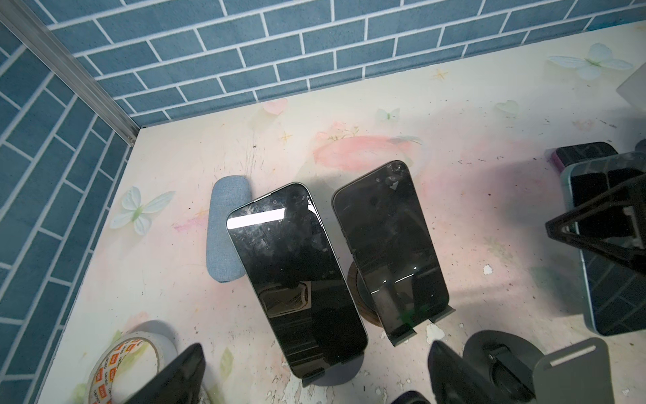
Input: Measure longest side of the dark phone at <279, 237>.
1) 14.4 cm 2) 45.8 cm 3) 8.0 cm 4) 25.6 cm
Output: 1
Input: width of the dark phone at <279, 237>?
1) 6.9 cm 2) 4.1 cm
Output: 1
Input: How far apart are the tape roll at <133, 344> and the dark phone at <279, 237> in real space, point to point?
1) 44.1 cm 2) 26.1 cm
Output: 2
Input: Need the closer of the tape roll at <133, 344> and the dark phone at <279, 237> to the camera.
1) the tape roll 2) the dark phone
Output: 2
